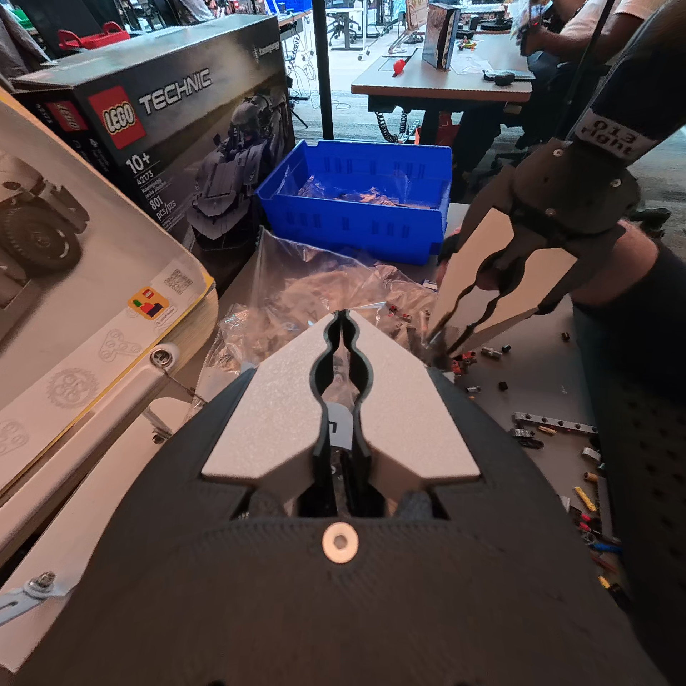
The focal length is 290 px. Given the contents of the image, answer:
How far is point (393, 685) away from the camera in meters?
0.036

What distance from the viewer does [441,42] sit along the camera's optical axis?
4.350 ft

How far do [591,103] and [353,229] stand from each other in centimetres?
31.7

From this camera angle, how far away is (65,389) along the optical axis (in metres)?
0.147

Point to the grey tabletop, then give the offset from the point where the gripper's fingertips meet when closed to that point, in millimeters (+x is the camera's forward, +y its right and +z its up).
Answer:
(534,386), offset (188, 226, -67)

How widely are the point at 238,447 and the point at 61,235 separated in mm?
177

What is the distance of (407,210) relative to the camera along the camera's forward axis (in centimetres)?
39.5

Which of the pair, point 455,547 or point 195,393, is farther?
point 195,393

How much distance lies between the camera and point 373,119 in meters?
2.860

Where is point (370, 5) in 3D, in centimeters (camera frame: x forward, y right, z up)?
(468.8, 44.5, 549.7)

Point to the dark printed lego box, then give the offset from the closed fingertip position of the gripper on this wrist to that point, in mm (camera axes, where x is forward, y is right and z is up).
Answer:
[155, 122], offset (149, -196, 215)

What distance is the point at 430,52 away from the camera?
56.26 inches

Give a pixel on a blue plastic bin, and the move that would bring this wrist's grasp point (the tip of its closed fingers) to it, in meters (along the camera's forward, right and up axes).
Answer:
[356, 226], offset (0.293, 0.021, 0.164)

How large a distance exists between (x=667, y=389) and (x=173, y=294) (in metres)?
0.469

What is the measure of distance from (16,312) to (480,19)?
299.4cm

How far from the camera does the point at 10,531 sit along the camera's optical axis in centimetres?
12.2

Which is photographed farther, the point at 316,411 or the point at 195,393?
the point at 195,393

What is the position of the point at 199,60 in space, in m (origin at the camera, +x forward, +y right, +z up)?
(0.331, -0.165, 0.324)

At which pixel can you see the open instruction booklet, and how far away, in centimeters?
(74, 297), 15.7 centimeters

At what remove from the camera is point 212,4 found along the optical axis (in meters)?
2.367

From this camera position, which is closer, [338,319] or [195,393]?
[338,319]
